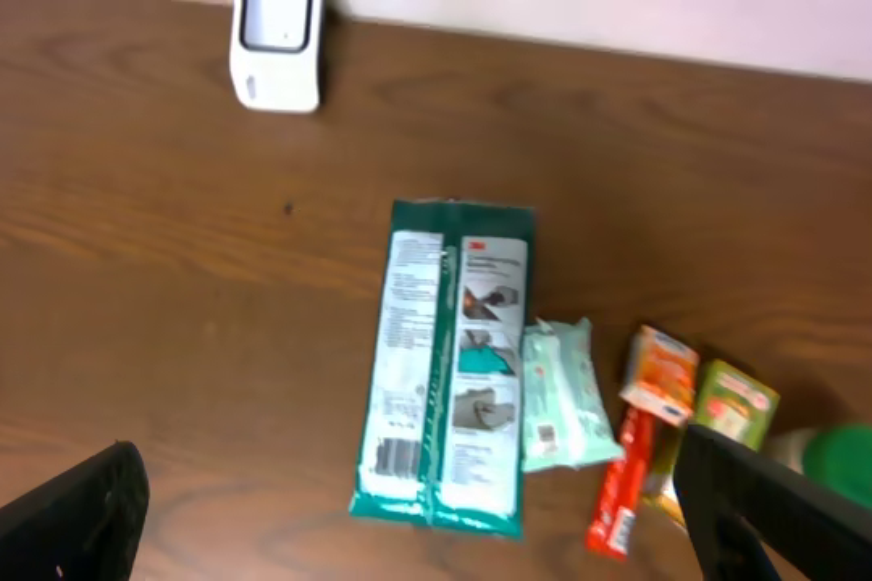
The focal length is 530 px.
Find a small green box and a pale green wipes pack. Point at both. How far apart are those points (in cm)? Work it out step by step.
Small green box: pixel (733, 405), depth: about 43.2 cm
Pale green wipes pack: pixel (564, 396), depth: about 45.0 cm
Gap across the image: about 13.6 cm
Depth gap = 45.0 - 43.2 = 1.8 cm
Straight-line distance = sqrt(gap across the image^2 + depth gap^2) = sqrt(13.6^2 + 1.8^2) = 13.7 cm
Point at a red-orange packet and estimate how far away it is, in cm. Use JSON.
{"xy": [638, 436], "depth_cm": 44.3}
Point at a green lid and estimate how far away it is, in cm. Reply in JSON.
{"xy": [858, 468], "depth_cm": 36.8}
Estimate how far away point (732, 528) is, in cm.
8.1
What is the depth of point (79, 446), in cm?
45.2
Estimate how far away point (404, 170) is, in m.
0.557
